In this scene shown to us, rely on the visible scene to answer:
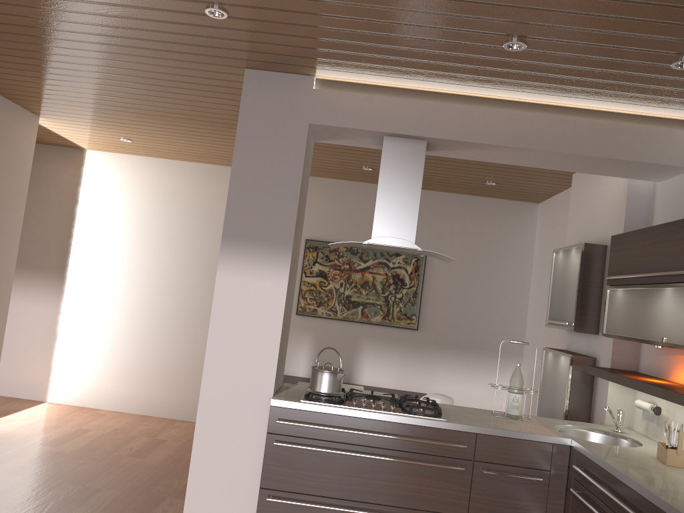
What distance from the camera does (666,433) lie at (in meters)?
2.79

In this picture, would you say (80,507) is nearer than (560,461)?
No

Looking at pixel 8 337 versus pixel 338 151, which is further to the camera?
pixel 8 337

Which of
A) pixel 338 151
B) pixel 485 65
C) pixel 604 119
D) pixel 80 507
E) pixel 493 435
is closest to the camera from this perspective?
pixel 485 65

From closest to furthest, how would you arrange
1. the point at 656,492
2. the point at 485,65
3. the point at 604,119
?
1. the point at 656,492
2. the point at 485,65
3. the point at 604,119

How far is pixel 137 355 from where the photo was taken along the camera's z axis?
621 cm

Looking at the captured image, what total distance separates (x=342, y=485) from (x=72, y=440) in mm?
2968

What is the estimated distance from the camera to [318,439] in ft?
10.3

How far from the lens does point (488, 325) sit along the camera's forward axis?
6.13m

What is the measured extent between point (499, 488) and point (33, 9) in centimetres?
337

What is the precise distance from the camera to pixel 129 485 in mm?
4113

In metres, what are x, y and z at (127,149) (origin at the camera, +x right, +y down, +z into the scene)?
(-2.21, -1.10, 6.11)

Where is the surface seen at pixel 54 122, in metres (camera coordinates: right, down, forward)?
(-2.57, -1.20, 5.29)

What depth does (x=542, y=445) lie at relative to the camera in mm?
3094

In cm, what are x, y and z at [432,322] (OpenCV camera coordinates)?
(94, 69, 614)

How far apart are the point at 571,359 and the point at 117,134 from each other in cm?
429

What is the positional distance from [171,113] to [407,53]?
2.28 metres

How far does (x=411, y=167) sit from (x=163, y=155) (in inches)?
142

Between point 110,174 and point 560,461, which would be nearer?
point 560,461

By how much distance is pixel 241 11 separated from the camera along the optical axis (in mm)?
2647

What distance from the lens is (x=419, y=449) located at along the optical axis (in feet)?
10.2

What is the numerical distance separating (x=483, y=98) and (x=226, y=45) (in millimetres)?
1439

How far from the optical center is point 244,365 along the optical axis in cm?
324
